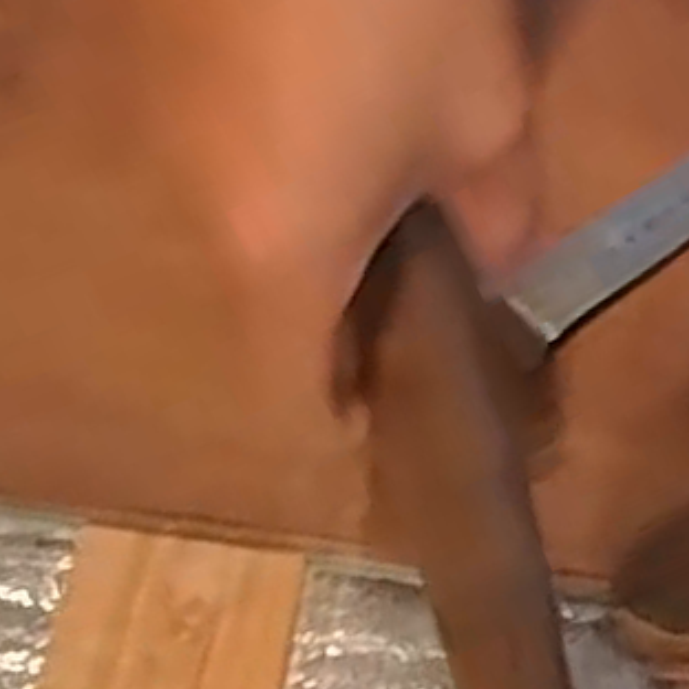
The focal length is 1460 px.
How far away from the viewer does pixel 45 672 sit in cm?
48.9

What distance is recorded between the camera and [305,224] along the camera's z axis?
0.941 ft

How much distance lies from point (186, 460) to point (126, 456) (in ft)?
0.067

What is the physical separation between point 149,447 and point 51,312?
0.227ft

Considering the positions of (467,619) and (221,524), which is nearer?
(467,619)

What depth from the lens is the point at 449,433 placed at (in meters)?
0.337

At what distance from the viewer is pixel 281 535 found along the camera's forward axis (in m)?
0.496

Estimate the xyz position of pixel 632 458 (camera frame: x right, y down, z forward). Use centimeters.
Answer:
(9.8, 3.8, 48.9)

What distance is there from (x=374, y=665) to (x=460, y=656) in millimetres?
148

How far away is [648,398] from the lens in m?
0.501

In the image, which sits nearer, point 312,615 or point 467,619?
point 467,619

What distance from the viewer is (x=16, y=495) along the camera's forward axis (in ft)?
1.658

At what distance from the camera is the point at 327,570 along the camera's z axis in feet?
1.659

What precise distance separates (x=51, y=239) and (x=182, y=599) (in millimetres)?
149

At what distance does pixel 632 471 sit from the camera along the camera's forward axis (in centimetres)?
48.8

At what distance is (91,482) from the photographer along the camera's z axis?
0.505 meters

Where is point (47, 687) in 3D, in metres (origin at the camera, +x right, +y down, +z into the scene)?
(-0.098, 0.113, 0.484)

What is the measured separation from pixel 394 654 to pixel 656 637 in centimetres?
8.8

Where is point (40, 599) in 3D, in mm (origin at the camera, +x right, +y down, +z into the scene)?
(-105, 88, 510)
